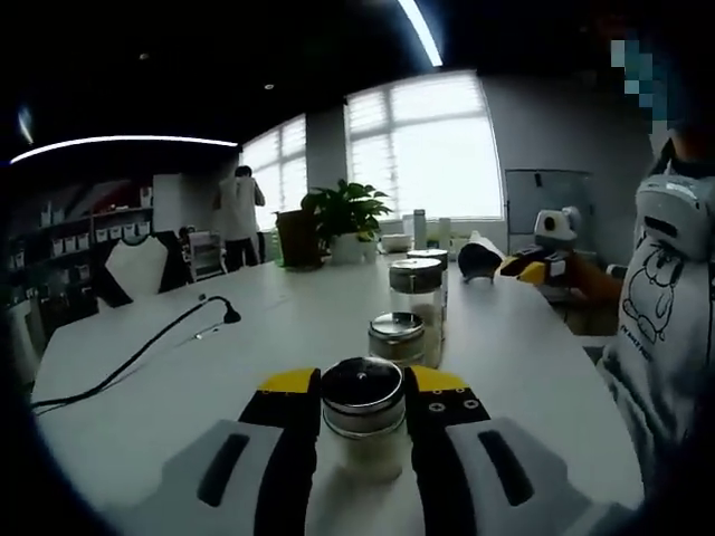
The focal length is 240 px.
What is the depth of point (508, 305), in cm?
39.3
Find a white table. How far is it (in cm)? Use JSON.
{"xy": [223, 380], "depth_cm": 22.8}
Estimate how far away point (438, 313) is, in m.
0.234
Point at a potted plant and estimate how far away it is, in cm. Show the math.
Position in the image: (341, 212)
Opposite edges: (317, 235), (382, 200)
Span in pixels = sqrt((382 - 317)^2 + (235 - 200)^2) = 74 px
Actual span ≈ 31.7 cm
Depth = focal length * actual span / span in pixels = 240 * 31.7 / 74 = 102.8 cm
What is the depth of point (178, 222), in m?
3.735
